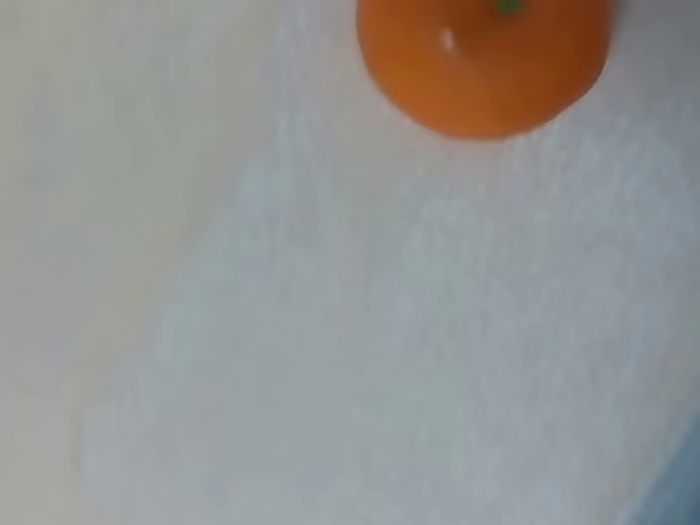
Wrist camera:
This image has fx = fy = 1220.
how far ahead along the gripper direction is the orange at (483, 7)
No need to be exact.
8 inches
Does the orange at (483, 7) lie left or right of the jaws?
right
